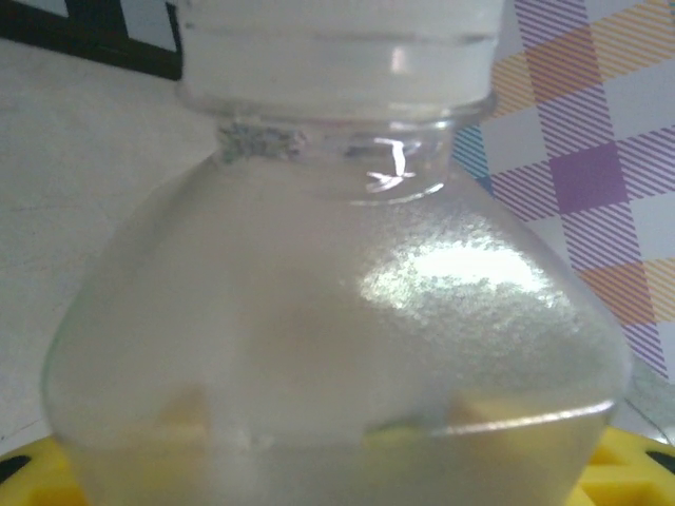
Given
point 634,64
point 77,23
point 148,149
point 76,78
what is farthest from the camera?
point 634,64

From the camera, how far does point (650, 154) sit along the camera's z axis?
1.861 ft

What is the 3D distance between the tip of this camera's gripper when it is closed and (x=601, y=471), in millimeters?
51

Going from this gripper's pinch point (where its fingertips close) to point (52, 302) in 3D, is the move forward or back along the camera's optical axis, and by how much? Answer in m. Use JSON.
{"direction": "forward", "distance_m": 0.155}

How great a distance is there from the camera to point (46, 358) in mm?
227

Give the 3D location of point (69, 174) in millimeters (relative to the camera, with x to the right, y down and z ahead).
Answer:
(-172, -53, 269)

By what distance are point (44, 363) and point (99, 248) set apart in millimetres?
82

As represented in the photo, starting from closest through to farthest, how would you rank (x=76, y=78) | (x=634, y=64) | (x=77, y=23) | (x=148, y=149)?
(x=77, y=23), (x=76, y=78), (x=148, y=149), (x=634, y=64)

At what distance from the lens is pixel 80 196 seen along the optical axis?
0.273 m

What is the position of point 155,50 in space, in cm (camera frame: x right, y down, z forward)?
(-12.8, -14.8, 29.8)

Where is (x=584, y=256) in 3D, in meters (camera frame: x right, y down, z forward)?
(0.379, 0.003, 0.615)

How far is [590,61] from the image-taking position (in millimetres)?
597

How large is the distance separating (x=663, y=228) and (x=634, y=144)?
0.123m

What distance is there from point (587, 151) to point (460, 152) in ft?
0.613

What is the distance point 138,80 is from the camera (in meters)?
0.328

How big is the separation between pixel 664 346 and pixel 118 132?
0.712 metres

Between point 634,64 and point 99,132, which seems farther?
point 634,64

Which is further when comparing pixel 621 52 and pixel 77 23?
pixel 621 52

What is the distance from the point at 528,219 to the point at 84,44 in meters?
0.614

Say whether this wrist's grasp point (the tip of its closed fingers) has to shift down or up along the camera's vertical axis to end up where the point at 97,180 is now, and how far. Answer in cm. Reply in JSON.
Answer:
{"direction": "up", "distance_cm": 8.6}

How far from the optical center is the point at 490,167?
0.675 meters

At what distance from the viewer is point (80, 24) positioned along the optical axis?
0.252m

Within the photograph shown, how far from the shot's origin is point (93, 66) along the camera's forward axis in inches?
11.66

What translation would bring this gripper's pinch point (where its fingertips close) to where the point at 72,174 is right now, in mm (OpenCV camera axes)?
(-172, -88, 178)

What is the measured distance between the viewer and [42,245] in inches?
9.78

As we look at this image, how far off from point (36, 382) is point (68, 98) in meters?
0.184
